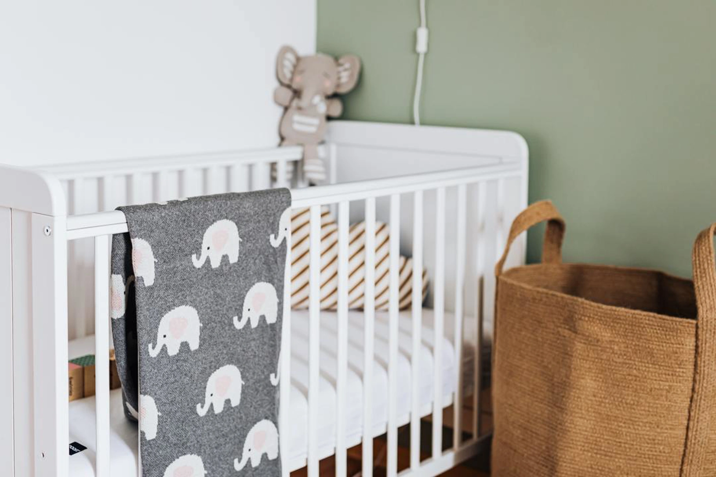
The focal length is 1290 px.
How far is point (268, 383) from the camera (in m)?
2.223
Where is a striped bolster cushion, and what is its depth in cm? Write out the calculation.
Location: (352, 265)
Edges: (292, 246), (427, 291)
Size in pixels = √((427 − 292)² + (291 − 246)²) = 142 px
Physical size ≈ 30.8 cm
Distance from the camera = focal length × physical size / size in pixels = 1290 × 30.8 / 142 = 279.8 cm
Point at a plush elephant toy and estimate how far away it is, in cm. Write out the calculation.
Location: (311, 101)
Edges: (309, 182), (319, 53)
Size in pixels = √((319 − 309)² + (182 − 53)²) = 129 px
Physical size ≈ 30.7 cm
Distance from the camera = focal length × physical size / size in pixels = 1290 × 30.7 / 129 = 307.0 cm
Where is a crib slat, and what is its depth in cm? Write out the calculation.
Location: (417, 330)
Edges: (415, 469), (419, 190)
Size in pixels = √((419 − 415)² + (469 − 190)²) = 279 px
Physical size ≈ 55.2 cm
Distance from the camera = focal length × physical size / size in pixels = 1290 × 55.2 / 279 = 255.2 cm
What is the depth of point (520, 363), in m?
2.522
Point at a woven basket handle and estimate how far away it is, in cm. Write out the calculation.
Location: (549, 232)
Edges: (495, 270), (558, 213)
Size in pixels = √((558 − 495)² + (270 − 213)²) = 85 px
Physical size ≈ 17.2 cm
Distance from the camera = focal length × physical size / size in pixels = 1290 × 17.2 / 85 = 261.0 cm
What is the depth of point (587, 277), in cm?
266.9
